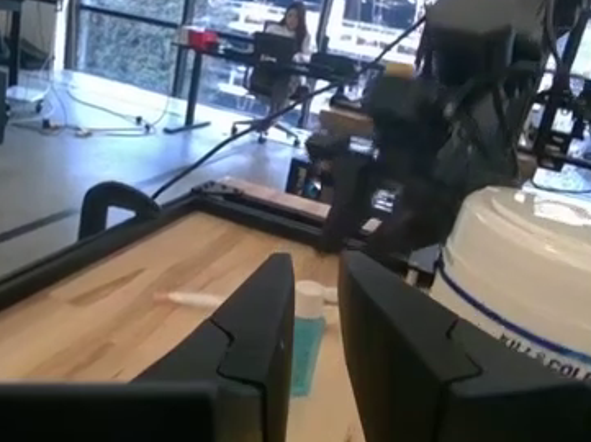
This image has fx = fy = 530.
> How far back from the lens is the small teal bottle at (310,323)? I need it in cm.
About 38.5 centimeters.
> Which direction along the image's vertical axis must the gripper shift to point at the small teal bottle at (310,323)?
Down.
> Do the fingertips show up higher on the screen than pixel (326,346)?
Yes.
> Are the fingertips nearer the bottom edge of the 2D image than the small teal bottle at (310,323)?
No.
